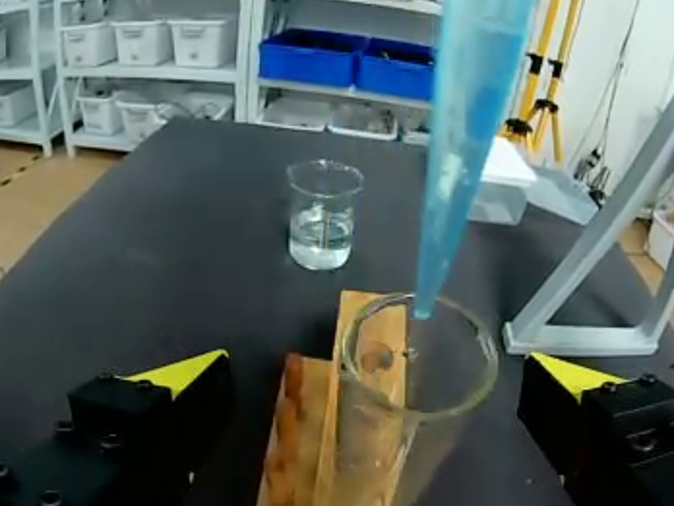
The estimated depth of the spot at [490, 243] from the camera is 43 cm.
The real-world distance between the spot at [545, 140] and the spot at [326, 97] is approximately 131 cm.
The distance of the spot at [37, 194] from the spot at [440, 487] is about 226 cm.
